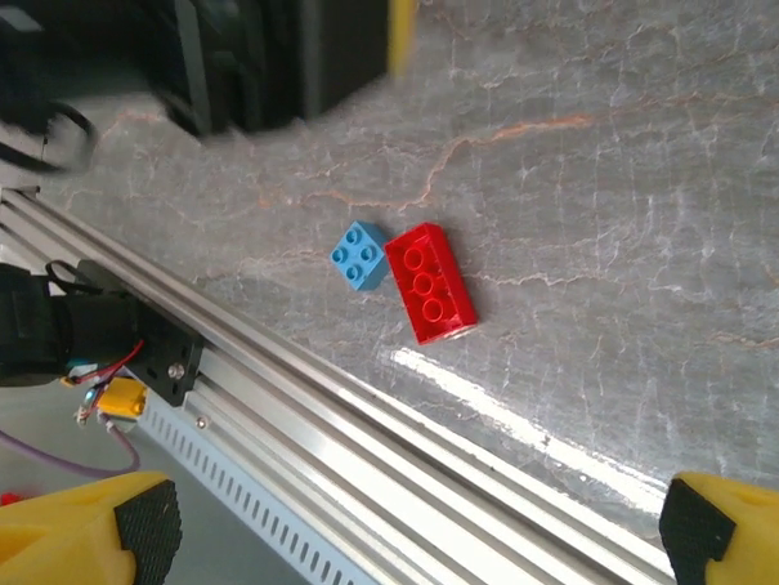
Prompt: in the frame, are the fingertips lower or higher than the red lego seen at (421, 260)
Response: lower

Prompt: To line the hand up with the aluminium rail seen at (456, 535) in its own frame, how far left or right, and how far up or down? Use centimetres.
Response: 2.4 cm right and 18.9 cm down

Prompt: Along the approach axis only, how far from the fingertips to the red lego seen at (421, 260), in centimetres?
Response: 21.0 cm

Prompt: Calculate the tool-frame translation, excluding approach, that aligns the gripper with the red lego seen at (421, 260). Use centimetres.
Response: 0.2 cm right and 3.4 cm down

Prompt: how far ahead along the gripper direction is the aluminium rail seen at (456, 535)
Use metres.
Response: 0.147 m

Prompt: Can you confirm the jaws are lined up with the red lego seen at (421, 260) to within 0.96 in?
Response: no

